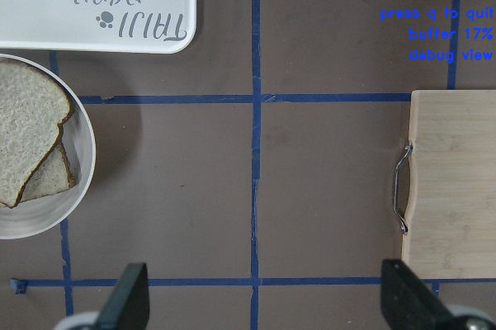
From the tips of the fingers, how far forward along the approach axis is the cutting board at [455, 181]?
30.5 centimeters
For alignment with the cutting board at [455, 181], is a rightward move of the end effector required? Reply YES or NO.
YES
